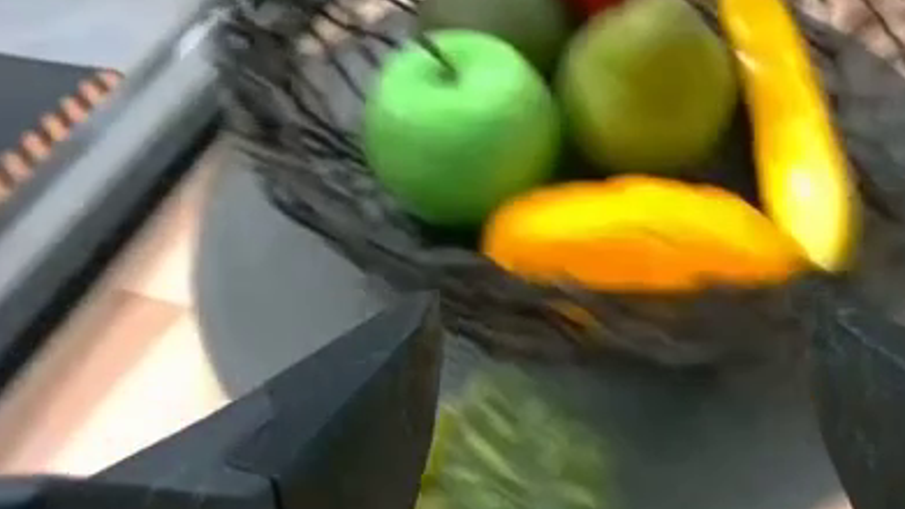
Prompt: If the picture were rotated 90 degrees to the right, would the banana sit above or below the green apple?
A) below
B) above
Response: A

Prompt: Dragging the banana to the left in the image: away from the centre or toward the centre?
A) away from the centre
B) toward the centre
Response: B

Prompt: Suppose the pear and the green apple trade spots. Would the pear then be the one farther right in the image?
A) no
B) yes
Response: A

